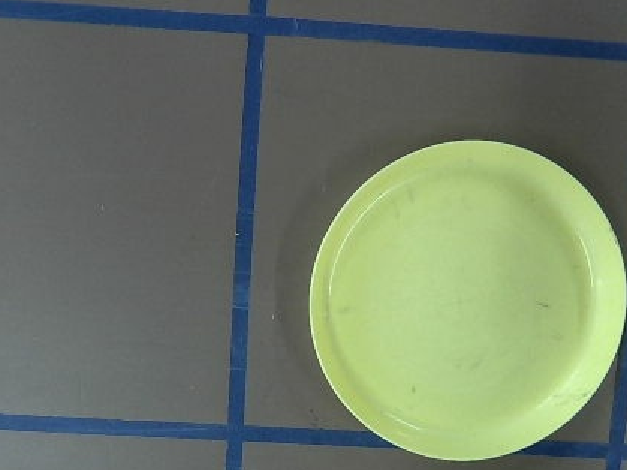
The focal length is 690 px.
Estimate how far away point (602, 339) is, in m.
0.413
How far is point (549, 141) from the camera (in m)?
0.408
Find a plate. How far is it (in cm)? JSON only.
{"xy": [467, 297], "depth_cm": 41.6}
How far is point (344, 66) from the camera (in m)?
0.399
